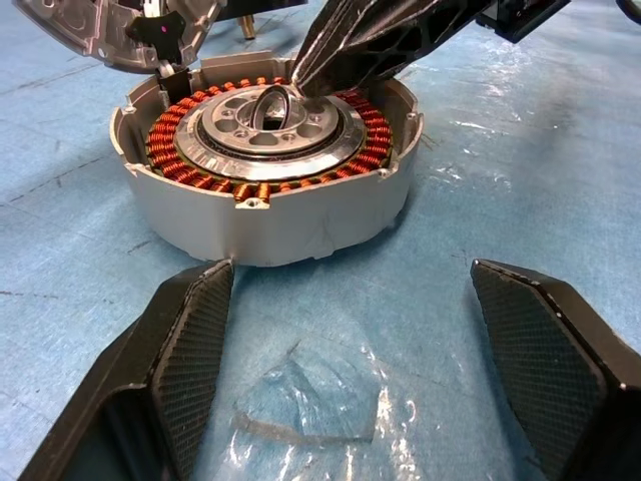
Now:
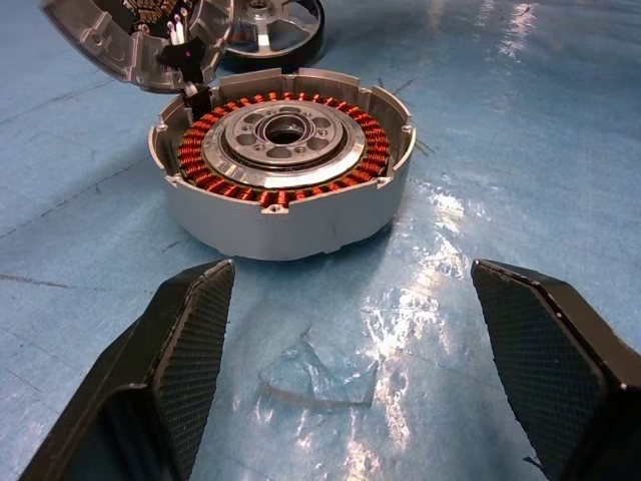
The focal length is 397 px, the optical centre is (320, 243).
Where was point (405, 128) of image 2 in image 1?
[410, 116]
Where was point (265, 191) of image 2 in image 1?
[245, 184]
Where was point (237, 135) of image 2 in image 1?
[216, 121]
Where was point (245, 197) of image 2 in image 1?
[220, 190]
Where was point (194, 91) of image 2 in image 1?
[171, 72]
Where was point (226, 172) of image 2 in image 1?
[201, 162]
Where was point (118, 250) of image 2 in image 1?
[77, 251]
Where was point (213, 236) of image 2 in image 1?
[185, 235]
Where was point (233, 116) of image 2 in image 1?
[214, 100]
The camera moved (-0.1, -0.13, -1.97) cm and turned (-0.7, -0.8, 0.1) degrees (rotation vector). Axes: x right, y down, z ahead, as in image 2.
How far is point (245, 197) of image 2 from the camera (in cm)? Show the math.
Match in image 1: (220, 190)
Lens distortion: small
Without the rotation = (220, 190) rotated by (0.7, 0.8, -0.1) degrees = (226, 185)
Shift in x = 226 − 245 = -19 px
Pixels from centre = 226 − 320 = -94 px
Depth = (focal length × move right − pixels from centre × move ahead) / shift = (397 × (-0.1) − (-94) × (-1.97)) / (-19) = (-39.7 − 185.18) / (-19) = -224.88 / (-19) = 11.8 cm
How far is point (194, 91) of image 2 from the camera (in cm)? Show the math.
Match in image 1: (171, 72)
Lens distortion: small
Without the rotation = (171, 72) rotated by (0.7, 0.8, -0.1) degrees = (176, 67)
Shift in y = 67 − 91 = -24 px
Pixels from centre = 67 − 243 = -176 px
Depth = (focal length × move down − pixels from centre × move ahead) / shift = (397 × (-0.13) − (-176) × (-1.97)) / (-24) = (-51.61 − 346.72) / (-24) = -398.33 / (-24) = 16.6 cm
